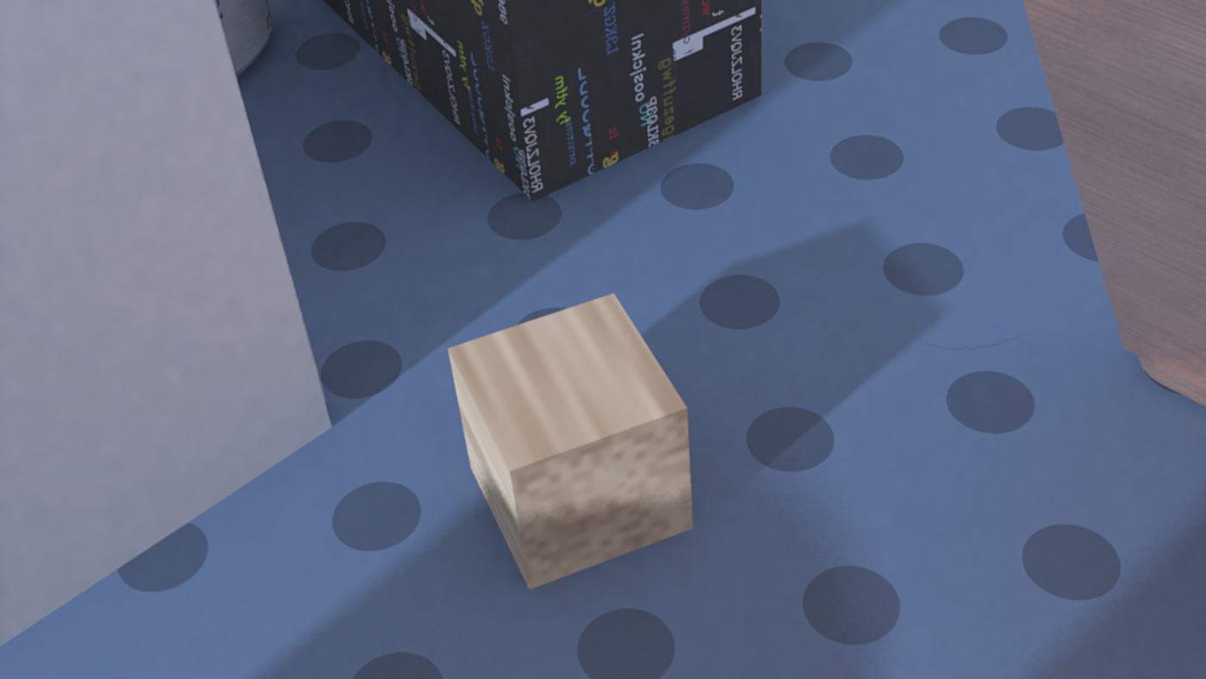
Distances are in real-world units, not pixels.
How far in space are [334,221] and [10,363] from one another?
0.12m

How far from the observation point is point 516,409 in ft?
0.90

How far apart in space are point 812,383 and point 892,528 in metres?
0.04

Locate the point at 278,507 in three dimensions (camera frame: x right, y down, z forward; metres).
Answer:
(-0.062, 0.032, 0.304)

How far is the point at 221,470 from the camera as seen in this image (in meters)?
0.30

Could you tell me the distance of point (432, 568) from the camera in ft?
0.95

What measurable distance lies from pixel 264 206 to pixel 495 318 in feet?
0.24

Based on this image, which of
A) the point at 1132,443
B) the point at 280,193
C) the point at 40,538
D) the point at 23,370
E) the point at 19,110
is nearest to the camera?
the point at 19,110

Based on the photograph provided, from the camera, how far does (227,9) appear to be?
0.39 meters

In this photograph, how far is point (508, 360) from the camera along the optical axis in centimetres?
28.2

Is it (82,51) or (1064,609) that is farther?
(1064,609)

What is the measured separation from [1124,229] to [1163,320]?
0.109 ft

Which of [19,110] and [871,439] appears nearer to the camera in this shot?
[19,110]

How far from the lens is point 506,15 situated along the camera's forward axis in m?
0.33

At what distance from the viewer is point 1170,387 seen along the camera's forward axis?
0.31m

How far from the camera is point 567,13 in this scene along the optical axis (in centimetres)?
33.8

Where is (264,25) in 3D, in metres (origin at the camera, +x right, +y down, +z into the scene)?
(-0.088, -0.081, 0.411)

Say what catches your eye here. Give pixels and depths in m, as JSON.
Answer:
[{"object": "block", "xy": [575, 439], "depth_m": 0.267}]
